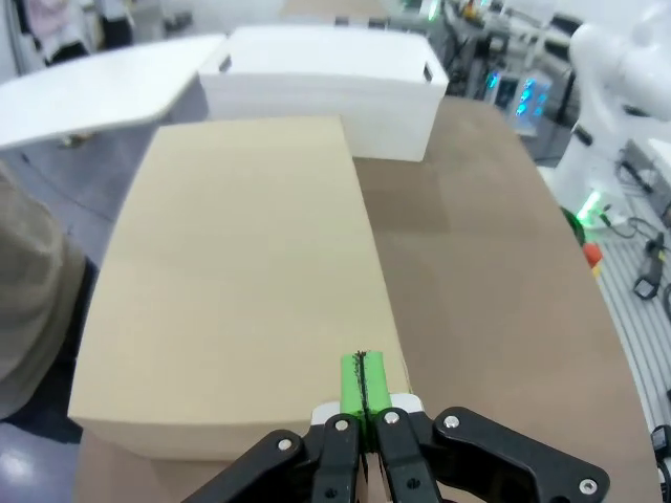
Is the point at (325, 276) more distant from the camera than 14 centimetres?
Yes
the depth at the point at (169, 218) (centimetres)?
30.1 centimetres
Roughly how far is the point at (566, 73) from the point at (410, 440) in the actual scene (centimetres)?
318.3 centimetres
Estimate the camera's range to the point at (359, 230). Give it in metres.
0.305 metres
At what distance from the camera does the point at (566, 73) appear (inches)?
91.2 inches
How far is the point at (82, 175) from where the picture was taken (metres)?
1.862 metres
